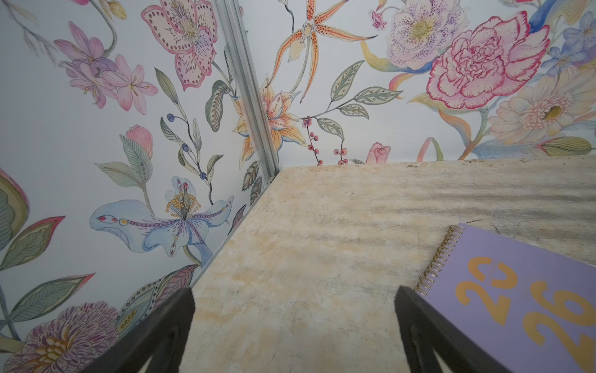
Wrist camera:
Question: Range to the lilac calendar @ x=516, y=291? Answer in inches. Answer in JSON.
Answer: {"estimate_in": 7}

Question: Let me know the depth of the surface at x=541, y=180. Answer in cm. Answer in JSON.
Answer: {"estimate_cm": 32}

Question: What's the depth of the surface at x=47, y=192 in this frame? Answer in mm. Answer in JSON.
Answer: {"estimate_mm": 208}

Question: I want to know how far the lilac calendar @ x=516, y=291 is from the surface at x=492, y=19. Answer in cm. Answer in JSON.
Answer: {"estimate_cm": 38}

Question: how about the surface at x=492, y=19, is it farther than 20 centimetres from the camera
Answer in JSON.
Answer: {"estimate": true}

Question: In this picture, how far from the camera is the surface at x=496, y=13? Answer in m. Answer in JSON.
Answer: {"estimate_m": 0.32}

